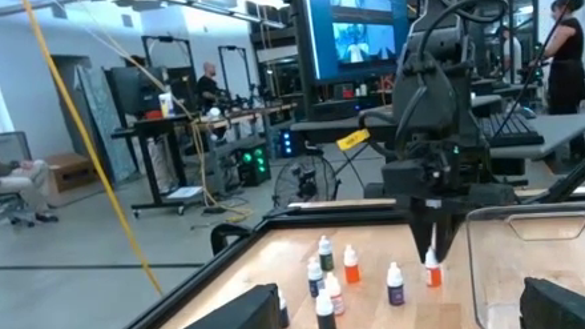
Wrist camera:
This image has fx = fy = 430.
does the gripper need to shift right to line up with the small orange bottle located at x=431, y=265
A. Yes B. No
A.
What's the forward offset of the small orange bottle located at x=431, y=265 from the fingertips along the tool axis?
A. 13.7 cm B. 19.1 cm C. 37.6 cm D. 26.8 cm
C.
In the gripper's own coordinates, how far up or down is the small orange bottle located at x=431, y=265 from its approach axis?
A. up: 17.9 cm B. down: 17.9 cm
B.
